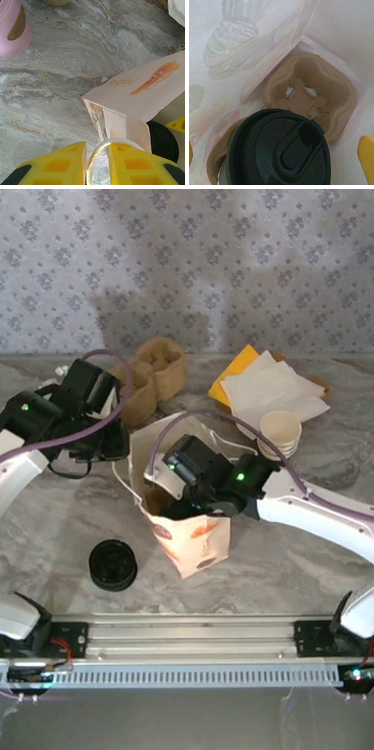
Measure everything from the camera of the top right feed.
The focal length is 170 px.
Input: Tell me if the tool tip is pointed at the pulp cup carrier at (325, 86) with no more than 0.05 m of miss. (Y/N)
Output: N
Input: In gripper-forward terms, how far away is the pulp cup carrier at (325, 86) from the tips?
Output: 0.164 m
